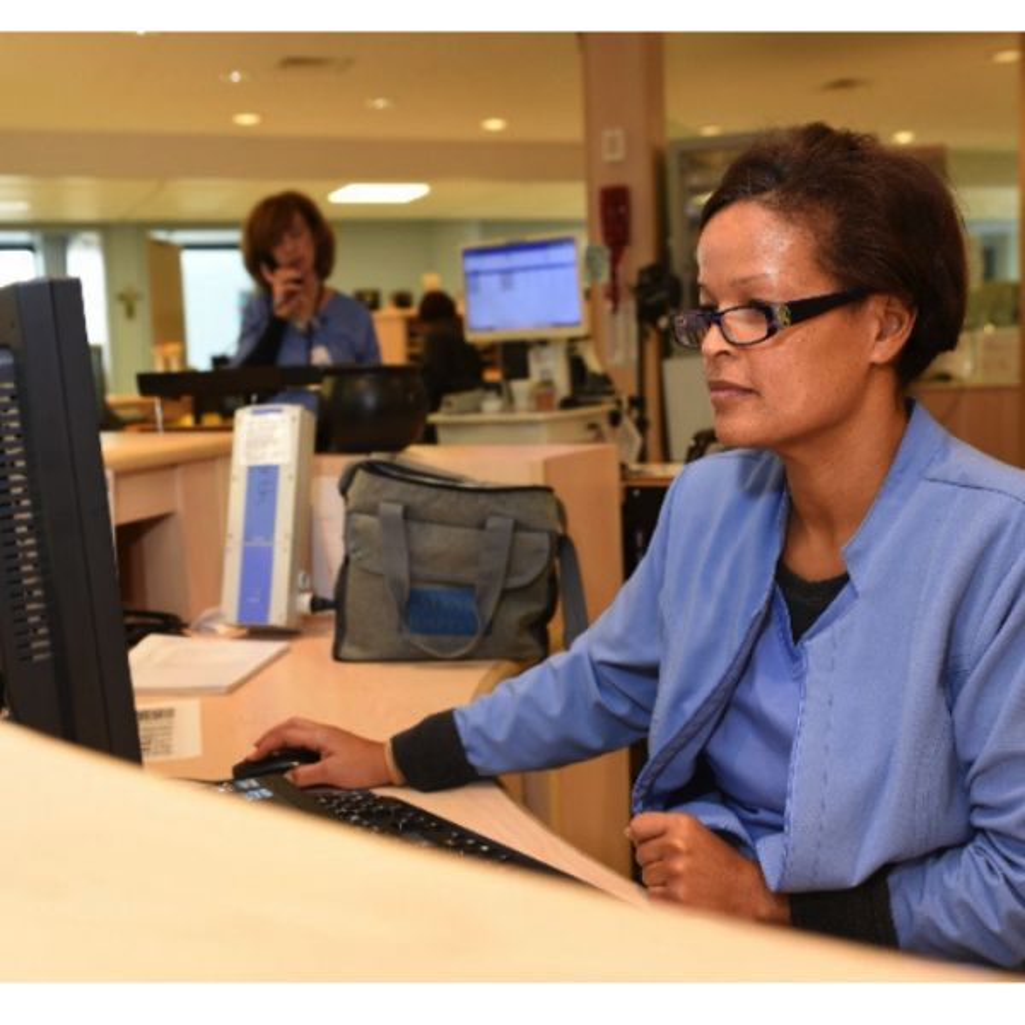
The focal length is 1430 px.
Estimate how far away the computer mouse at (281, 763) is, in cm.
155.8
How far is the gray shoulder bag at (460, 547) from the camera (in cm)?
203.5
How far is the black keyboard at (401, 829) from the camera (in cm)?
141.0
